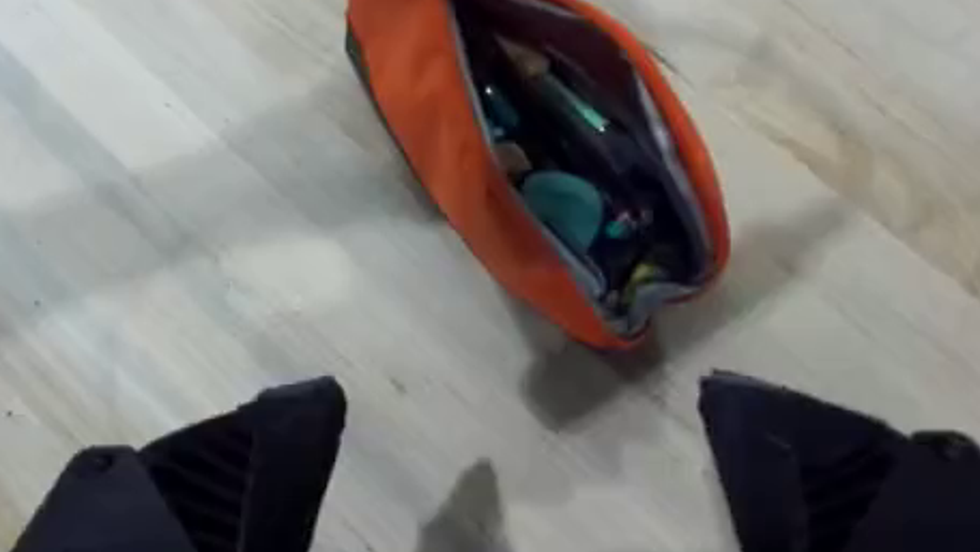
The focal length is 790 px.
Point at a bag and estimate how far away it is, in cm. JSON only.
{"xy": [529, 106], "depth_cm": 36.2}
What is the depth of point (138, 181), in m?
0.41
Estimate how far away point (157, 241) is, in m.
0.40
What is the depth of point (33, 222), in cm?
41.3
